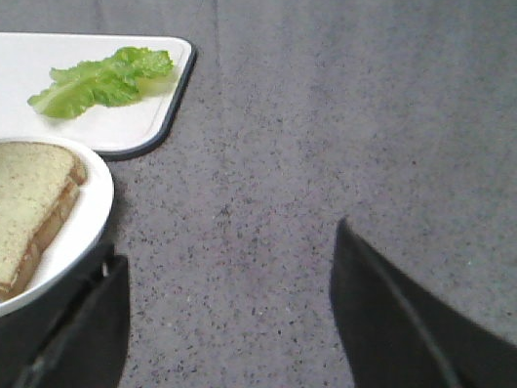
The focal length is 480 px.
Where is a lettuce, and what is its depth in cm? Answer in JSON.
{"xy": [117, 80], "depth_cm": 49.4}
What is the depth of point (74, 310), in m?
0.083
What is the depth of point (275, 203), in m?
0.375
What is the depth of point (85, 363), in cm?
8.6
